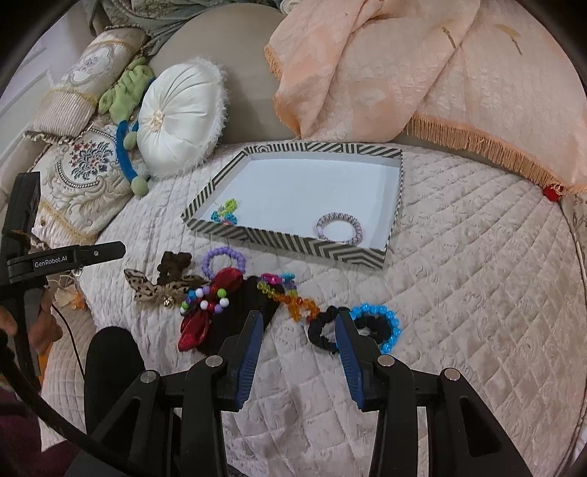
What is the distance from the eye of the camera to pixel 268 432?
166mm

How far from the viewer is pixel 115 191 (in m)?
0.547

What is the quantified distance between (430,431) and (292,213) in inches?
12.31

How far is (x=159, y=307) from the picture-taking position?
28.4 centimetres

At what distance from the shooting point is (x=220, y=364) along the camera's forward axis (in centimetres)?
7.5

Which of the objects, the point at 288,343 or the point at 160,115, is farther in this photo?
the point at 160,115

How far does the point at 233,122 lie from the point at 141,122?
336 millimetres

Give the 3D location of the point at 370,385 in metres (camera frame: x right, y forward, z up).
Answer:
(0.027, 0.068, -0.044)

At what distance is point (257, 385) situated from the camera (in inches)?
7.72

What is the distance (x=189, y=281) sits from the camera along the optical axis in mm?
263

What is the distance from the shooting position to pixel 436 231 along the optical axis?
0.842 feet

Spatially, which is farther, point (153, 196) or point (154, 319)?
point (153, 196)

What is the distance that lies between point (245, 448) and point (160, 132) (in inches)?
28.74

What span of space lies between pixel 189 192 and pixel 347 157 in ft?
1.189

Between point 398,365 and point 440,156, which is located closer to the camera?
point 398,365

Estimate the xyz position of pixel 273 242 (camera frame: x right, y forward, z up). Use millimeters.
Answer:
(-28, 288, 22)

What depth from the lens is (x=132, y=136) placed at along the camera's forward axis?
0.545 m

